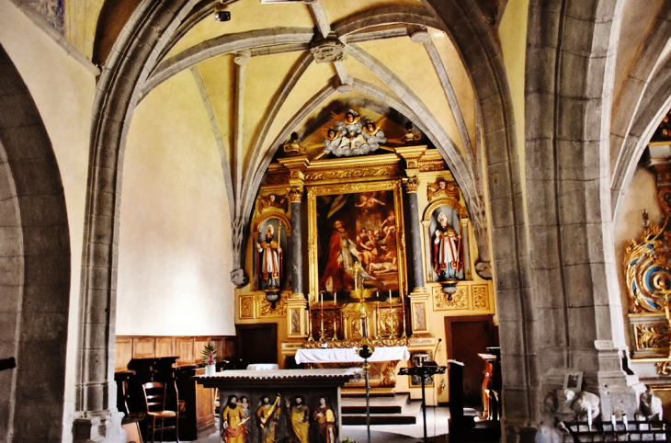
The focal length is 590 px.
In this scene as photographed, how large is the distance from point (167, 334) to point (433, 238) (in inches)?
228

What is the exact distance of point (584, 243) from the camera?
16.0 ft

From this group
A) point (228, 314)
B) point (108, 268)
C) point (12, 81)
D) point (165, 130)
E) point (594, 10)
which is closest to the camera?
point (594, 10)

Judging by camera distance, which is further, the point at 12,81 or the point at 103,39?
the point at 103,39

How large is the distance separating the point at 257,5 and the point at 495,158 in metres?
5.10

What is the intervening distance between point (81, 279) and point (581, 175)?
522 cm

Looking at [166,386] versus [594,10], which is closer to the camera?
[594,10]

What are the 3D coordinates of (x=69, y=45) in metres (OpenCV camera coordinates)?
(-2.88, -1.90, 6.41)

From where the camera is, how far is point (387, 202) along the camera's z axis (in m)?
12.7

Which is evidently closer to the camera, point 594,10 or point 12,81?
point 594,10

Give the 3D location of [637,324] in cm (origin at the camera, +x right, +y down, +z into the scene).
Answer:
(499, 171, 979)

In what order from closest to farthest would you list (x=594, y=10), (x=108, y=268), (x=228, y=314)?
(x=594, y=10)
(x=108, y=268)
(x=228, y=314)

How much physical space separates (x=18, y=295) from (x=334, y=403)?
354cm

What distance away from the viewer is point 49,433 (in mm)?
6059

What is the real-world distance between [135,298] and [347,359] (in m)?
4.24

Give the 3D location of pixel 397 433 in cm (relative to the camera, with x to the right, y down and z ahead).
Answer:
(87, 296, 827)

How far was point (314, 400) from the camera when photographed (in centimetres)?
628

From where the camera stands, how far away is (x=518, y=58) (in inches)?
208

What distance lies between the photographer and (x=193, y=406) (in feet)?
26.5

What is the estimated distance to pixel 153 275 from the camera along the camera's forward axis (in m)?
9.10

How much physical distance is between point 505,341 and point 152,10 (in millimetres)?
5396

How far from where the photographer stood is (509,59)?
5.66m

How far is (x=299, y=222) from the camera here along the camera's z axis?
12.7m
